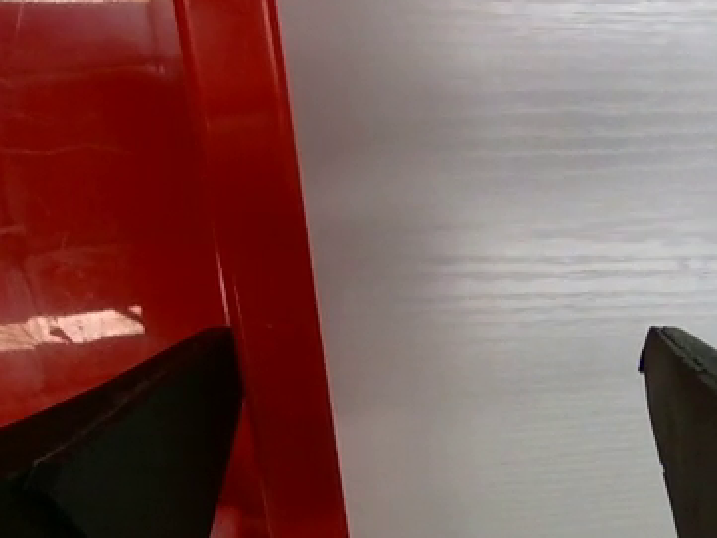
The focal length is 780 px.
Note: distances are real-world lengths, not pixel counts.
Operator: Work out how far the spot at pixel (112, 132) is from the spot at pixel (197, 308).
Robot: 4.7 centimetres.
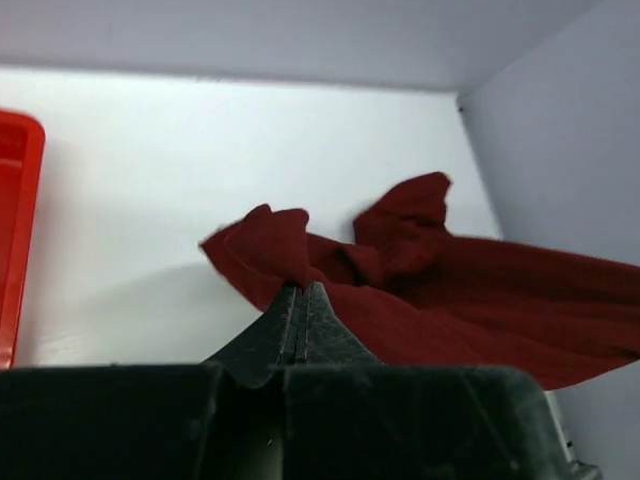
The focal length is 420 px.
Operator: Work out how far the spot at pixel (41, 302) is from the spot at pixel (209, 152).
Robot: 26.0 centimetres.
